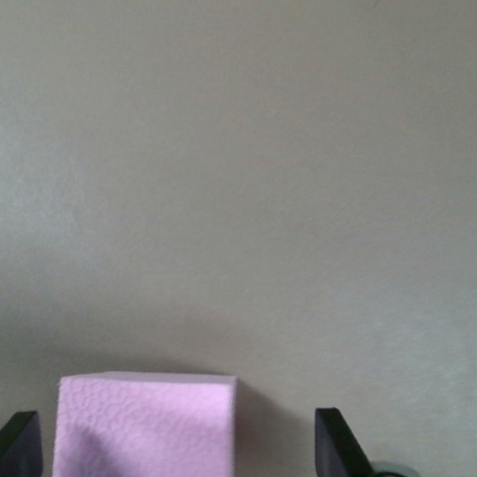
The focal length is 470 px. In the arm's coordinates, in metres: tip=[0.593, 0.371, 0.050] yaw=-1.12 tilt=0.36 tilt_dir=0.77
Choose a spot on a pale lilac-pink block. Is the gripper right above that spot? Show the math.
Pale lilac-pink block: pixel (143, 443)
Spot straight below the gripper: (179, 417)
Offset right in the picture ≈ -0.012 m
Offset up in the picture ≈ -0.008 m
Picture right, in the arm's axes = (cos(yaw), sin(yaw)) = (cos(-1.12), sin(-1.12)) = (0.436, -0.900)
Picture up, in the arm's axes = (-sin(yaw), cos(yaw)) = (0.900, 0.436)
Move = offset right × picture right + offset up × picture up = -0.012 × (0.436, -0.900) + (-0.008) × (0.900, 0.436) = (-0.012, 0.007) m
Target = tip + move = (0.593, 0.371) + (-0.012, 0.007) = (0.581, 0.378) m
Distance to move = √((-0.012)² + 0.007²) = 0.014 m
Lined up (within 0.02 m)? 0.014 < 0.02, so yes
